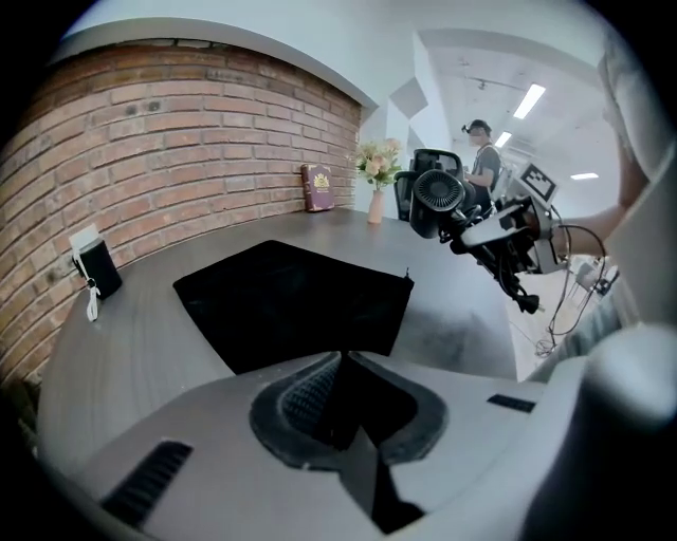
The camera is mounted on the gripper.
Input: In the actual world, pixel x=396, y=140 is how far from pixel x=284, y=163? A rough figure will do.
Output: 46 centimetres.
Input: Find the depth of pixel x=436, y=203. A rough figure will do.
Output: 19 centimetres.
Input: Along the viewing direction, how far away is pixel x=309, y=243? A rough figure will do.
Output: 40 centimetres.
